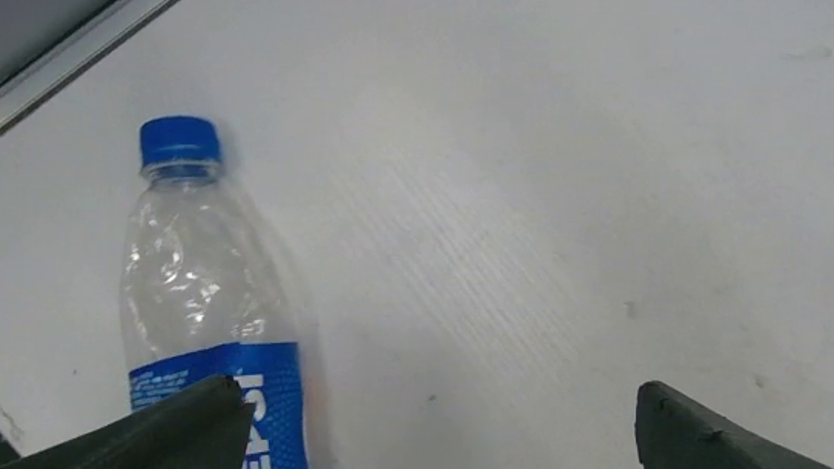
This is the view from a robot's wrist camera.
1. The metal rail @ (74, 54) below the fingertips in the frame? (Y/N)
N.
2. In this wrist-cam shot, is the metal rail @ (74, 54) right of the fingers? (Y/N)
N
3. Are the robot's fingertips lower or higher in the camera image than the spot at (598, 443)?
The robot's fingertips are higher in the camera image.
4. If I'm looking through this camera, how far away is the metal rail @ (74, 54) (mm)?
Measured from the camera, the metal rail @ (74, 54) is 284 millimeters away.
